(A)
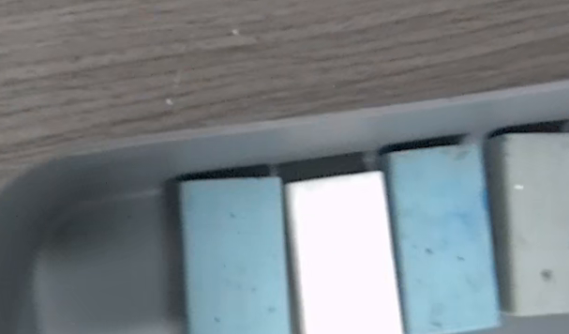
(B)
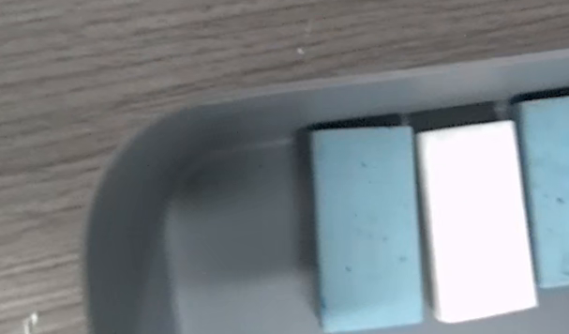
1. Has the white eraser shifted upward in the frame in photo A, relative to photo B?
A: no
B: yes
A
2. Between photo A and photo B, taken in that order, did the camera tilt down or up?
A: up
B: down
B
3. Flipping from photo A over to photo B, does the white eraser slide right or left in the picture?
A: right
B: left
A
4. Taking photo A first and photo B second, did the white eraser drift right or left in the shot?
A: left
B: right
B
